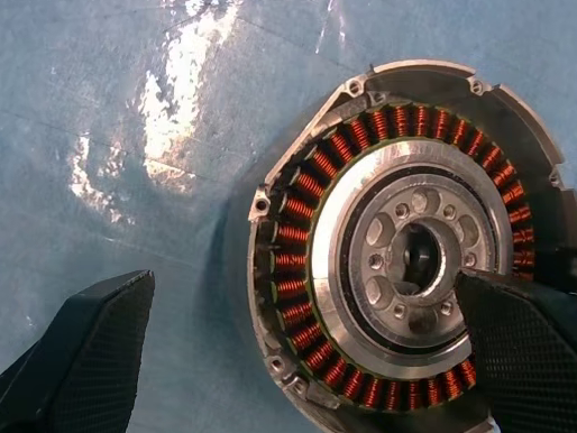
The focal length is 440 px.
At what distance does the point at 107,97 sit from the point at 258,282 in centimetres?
6.6

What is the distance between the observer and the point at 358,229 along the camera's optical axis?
11.2cm

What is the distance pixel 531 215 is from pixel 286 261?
0.073 meters

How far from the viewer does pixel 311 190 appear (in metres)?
0.110

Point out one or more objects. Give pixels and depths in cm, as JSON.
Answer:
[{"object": "motor housing", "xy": [412, 259], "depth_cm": 12.0}]

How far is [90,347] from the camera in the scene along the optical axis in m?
0.064

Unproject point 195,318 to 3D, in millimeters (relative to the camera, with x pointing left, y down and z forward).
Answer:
(28, 31, 131)

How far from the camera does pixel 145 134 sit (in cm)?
12.5

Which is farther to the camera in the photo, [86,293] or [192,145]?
[192,145]

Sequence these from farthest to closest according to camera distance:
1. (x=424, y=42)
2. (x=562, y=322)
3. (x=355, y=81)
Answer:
(x=424, y=42) > (x=355, y=81) > (x=562, y=322)

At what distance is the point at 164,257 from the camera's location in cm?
12.7

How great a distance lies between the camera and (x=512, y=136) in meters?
0.127

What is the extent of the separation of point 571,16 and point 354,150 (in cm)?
15.0

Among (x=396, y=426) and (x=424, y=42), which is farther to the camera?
(x=424, y=42)

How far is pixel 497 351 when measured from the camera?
0.086 meters

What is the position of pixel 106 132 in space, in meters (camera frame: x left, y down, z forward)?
(0.050, -0.023, 0.120)

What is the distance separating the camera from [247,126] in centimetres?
13.7

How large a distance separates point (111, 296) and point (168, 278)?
0.052 m
